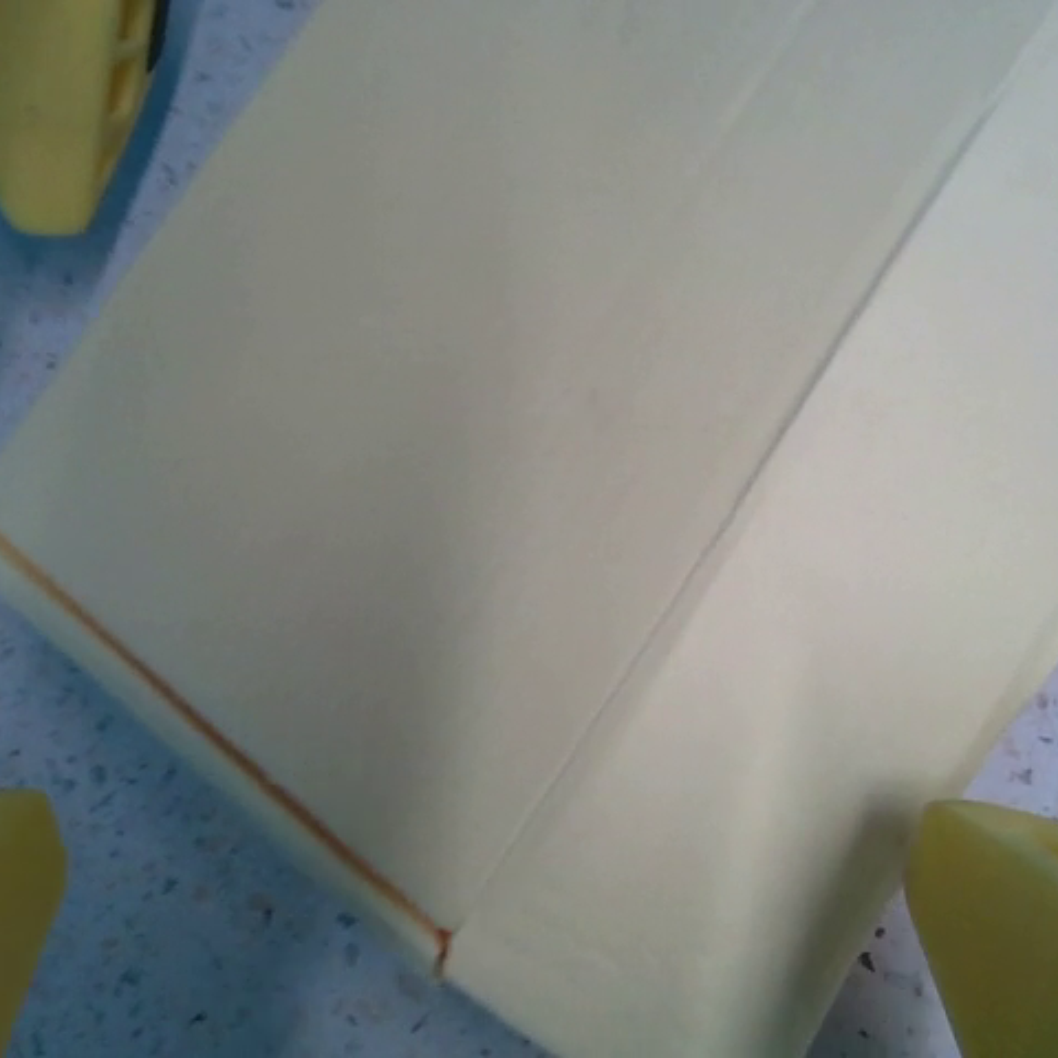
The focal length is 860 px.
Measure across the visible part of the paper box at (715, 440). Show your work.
Real span ≈ 13.6 cm
Opposite edges: (235, 123), (1052, 663)
Span in the image = sqrt((1052 - 235)^2 + (663 - 123)^2) = 979 px
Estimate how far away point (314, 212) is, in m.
0.13
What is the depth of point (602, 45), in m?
0.12
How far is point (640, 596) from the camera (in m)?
0.10
